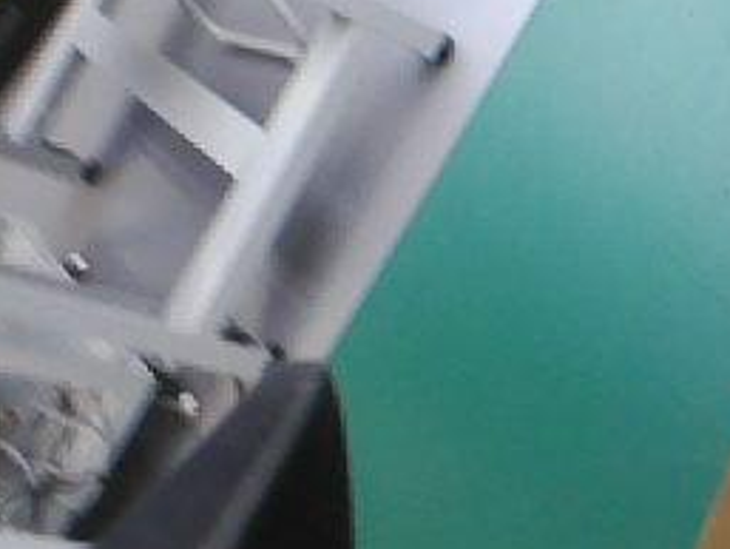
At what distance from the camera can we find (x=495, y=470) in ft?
2.047

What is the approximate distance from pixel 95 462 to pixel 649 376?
6.445 ft

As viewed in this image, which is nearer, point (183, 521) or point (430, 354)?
point (183, 521)

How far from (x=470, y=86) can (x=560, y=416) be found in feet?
5.200

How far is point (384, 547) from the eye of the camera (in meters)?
0.667

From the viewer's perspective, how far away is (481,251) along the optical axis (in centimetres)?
67.4

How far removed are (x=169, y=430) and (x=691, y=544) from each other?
198.5cm

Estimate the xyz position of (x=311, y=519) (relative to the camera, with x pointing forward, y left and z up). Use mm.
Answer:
(109, 4, -18)

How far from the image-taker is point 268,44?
258.6cm

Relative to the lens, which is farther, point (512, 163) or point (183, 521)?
point (512, 163)

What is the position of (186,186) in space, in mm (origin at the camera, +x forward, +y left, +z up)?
(2754, 337, 171)

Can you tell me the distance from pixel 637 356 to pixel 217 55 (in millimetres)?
2261

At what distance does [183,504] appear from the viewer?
3.81 inches

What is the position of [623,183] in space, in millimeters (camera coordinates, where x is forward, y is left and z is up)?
(611, -113, 39)

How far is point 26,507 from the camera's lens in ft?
8.261

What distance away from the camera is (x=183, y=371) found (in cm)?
244.8

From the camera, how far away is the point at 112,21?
2.973 metres

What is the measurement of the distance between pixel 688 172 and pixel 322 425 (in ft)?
1.610

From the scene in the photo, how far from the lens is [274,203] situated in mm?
2255

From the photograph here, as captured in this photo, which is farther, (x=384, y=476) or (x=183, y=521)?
(x=384, y=476)

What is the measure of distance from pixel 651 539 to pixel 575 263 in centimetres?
13.0
